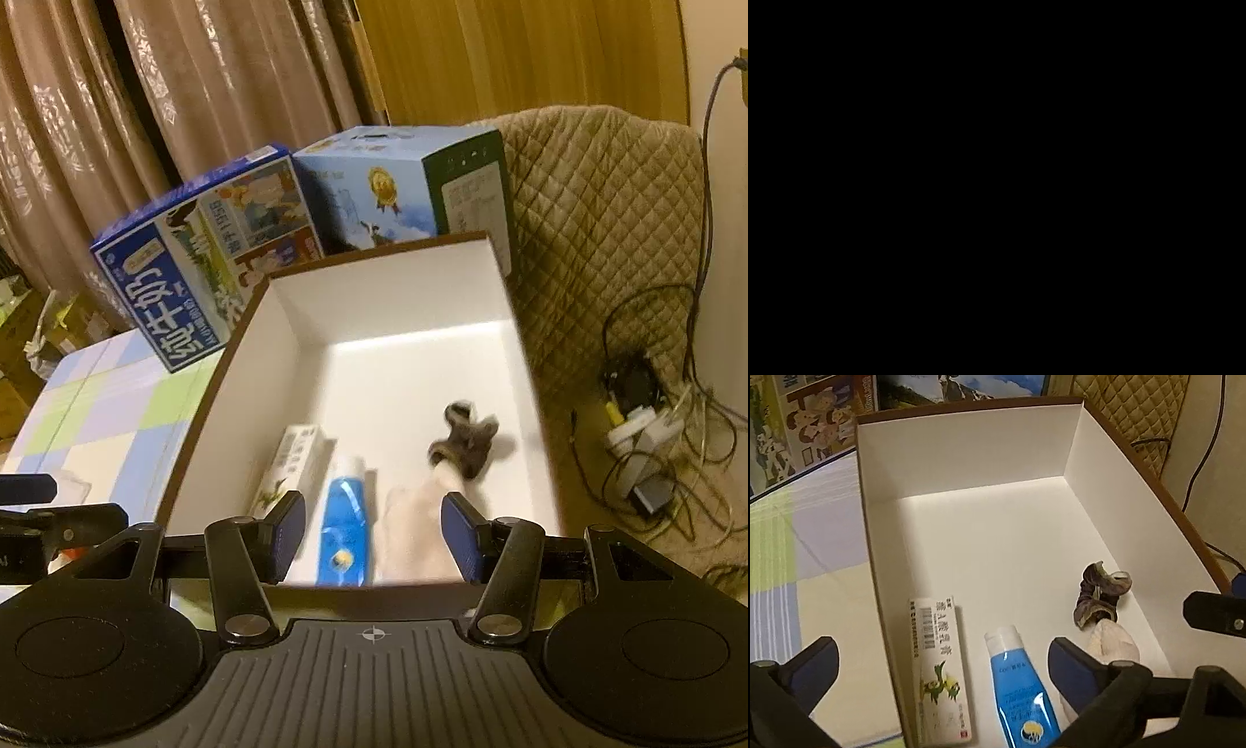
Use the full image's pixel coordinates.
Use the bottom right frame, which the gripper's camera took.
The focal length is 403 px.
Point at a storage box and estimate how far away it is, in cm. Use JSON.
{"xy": [971, 441], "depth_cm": 40.8}
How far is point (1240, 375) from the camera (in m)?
0.546
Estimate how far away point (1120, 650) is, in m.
0.277
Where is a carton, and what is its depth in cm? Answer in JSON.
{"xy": [941, 668], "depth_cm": 30.0}
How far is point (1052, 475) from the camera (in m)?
0.475
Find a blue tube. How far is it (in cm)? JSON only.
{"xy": [1022, 697], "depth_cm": 29.5}
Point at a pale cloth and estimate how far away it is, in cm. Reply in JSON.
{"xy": [1113, 641], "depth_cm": 28.8}
